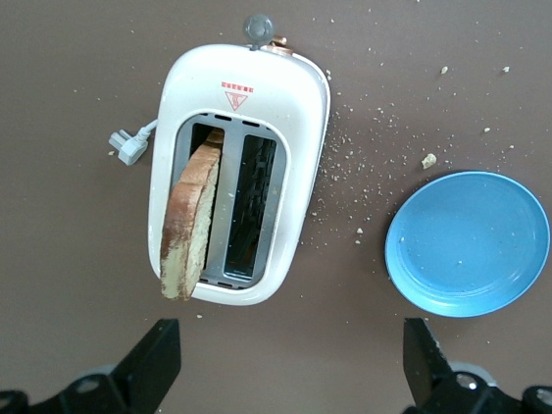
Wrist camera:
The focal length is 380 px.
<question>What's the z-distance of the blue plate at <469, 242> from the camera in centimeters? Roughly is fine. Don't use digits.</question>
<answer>Forty-eight centimetres</answer>
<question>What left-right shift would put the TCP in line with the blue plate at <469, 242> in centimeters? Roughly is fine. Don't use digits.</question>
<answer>Twenty centimetres to the right</answer>
